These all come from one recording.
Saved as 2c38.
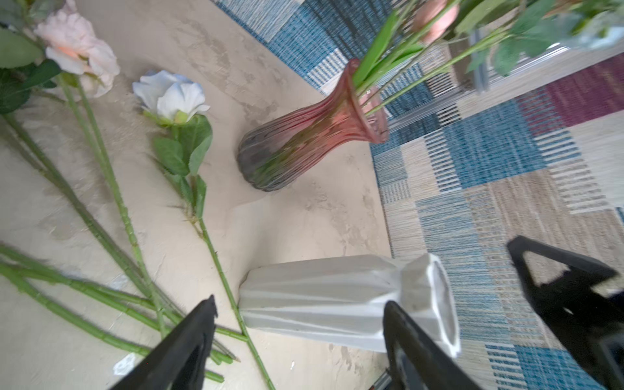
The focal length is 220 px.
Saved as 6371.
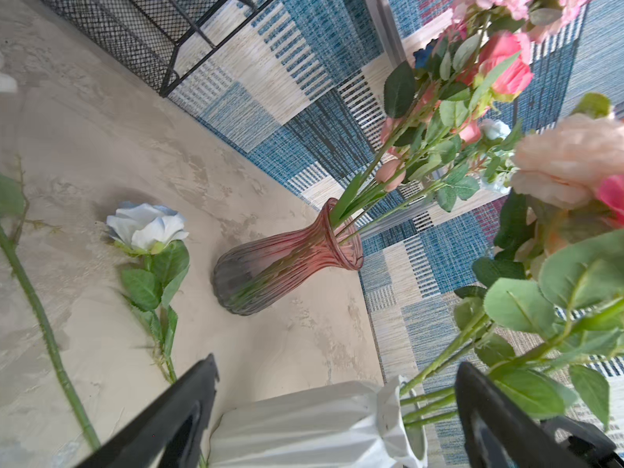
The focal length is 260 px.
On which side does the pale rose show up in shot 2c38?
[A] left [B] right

A

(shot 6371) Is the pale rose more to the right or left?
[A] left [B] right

B

